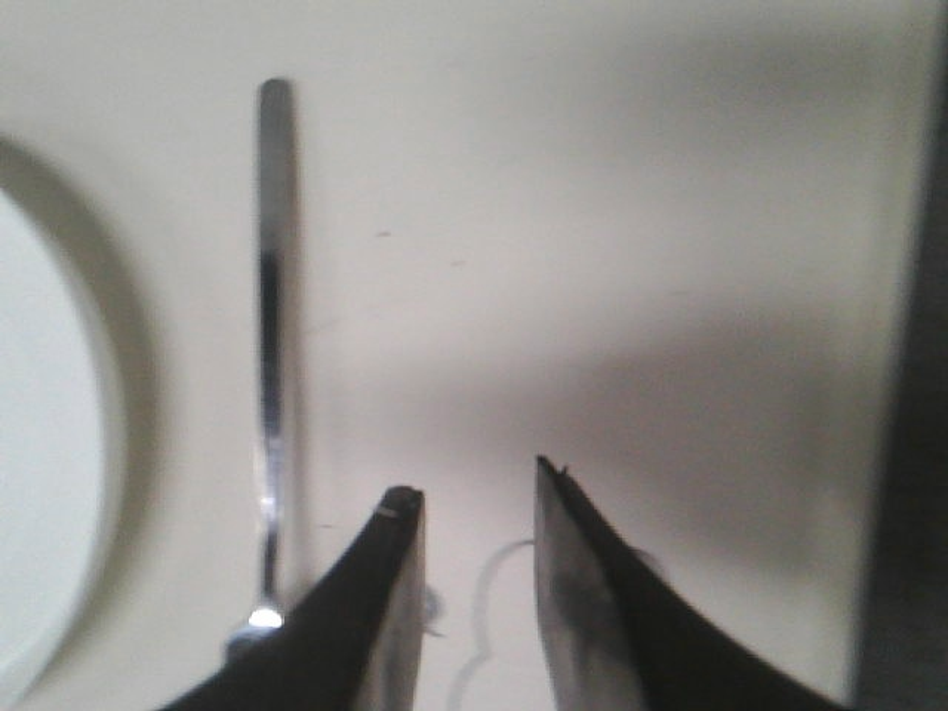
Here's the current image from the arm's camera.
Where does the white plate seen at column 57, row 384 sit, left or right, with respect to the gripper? left
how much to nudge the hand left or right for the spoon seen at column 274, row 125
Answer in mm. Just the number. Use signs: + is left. +56
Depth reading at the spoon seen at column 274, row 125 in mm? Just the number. 195
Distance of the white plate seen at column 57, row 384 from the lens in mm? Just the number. 204
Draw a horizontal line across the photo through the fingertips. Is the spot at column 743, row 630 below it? yes
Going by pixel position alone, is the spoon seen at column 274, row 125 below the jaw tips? no
